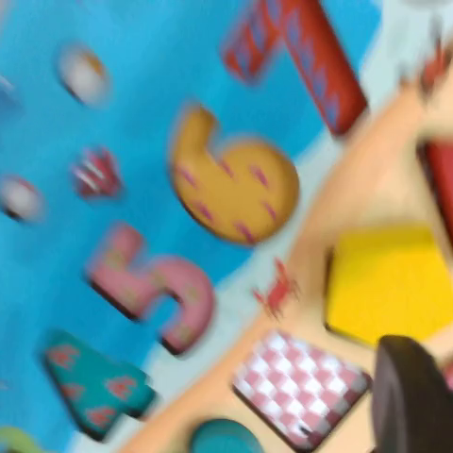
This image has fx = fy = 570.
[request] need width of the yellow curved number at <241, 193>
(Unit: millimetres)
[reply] 37 millimetres.
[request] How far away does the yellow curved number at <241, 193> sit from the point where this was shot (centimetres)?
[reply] 15.8 centimetres.
